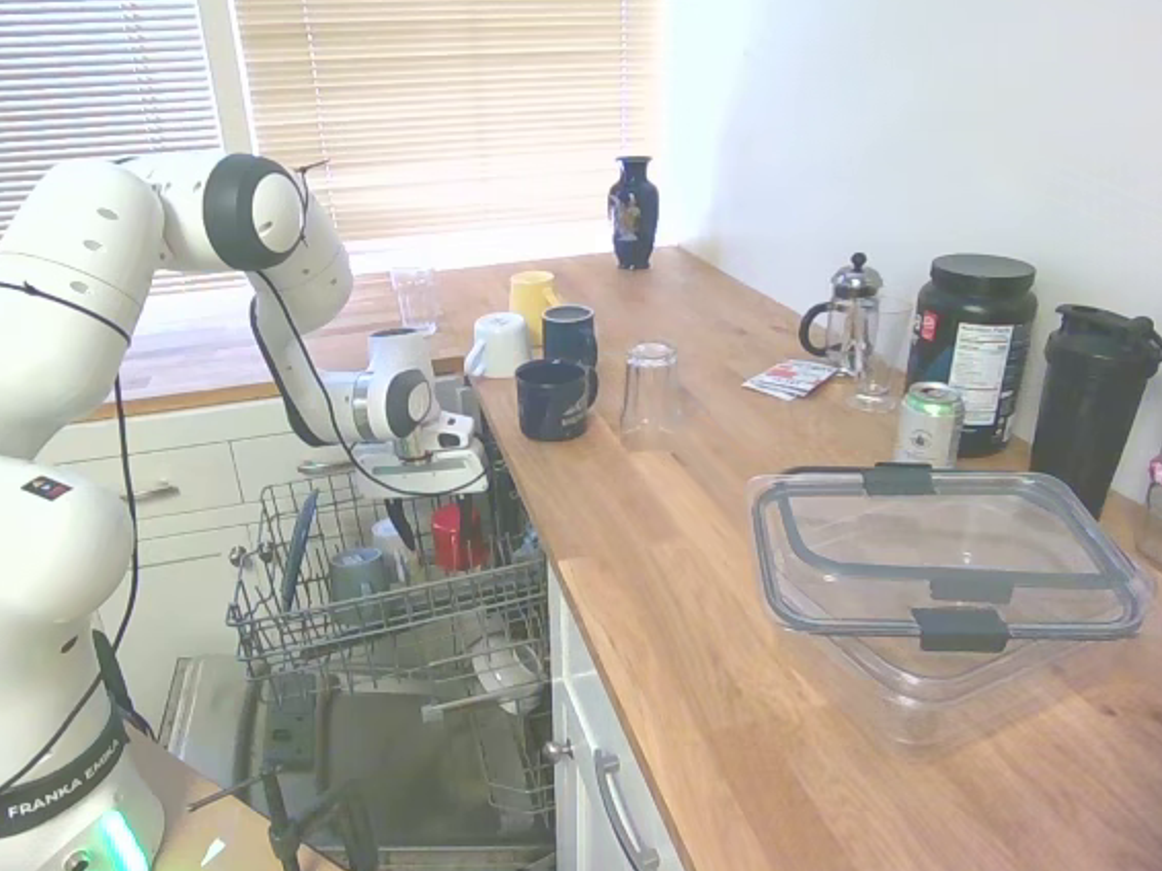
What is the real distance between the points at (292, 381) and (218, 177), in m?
0.376
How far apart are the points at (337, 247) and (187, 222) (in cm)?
19.5
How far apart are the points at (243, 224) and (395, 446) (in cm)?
52.5
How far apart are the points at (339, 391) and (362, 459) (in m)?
0.177
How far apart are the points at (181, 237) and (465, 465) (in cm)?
57.2
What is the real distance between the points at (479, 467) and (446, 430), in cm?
7.4
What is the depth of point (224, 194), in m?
0.673
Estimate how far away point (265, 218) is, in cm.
68.6
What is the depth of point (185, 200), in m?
0.686
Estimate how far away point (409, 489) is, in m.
1.195
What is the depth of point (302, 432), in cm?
106.0
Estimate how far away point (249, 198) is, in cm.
67.5
